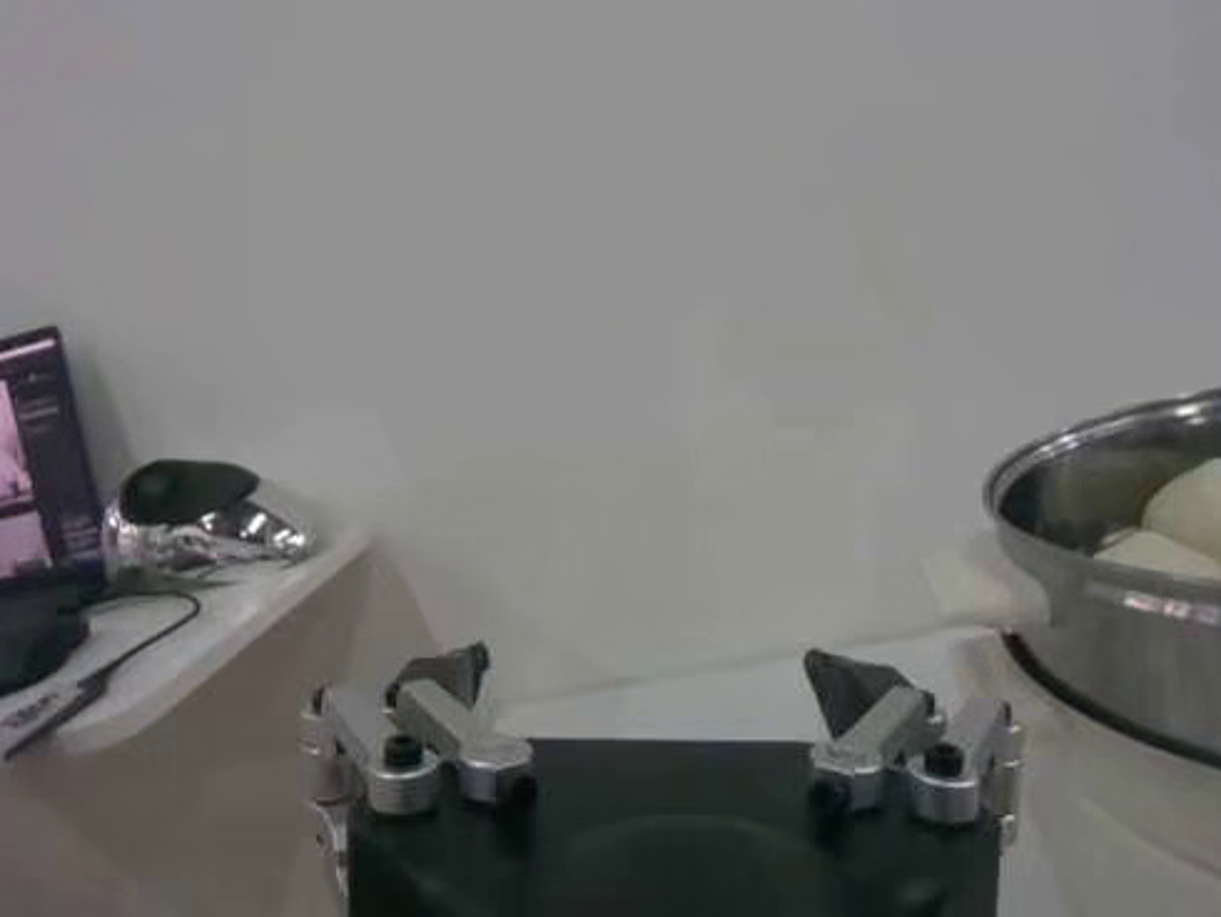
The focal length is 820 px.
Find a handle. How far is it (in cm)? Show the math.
Location: (983, 591)
Endpoints: (936, 603), (1024, 575)
Size in the image = sqrt((1024 - 936)**2 + (603 - 575)**2) = 92 px
Physical size ~ 4.0 cm
Distance from the camera = focal length * physical size / size in the image = 820 * 4.0 / 92 = 35.7 cm
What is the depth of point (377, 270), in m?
0.725
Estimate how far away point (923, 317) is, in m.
0.688
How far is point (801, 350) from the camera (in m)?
0.703
